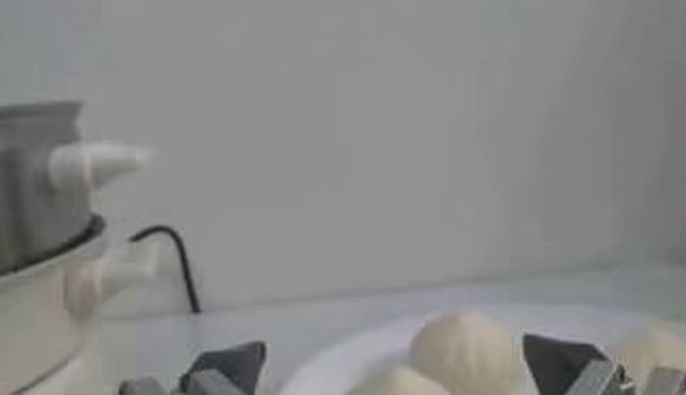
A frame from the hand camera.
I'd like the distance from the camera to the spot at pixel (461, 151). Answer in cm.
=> Roughly 71.2 cm from the viewpoint.
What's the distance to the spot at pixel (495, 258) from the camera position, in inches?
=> 28.9 in, roughly.
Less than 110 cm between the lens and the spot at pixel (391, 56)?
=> yes
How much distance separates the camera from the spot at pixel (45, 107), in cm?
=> Approximately 35.7 cm.
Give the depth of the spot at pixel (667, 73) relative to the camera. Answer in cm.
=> Roughly 71.4 cm.
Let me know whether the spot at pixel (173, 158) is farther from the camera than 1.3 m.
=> no
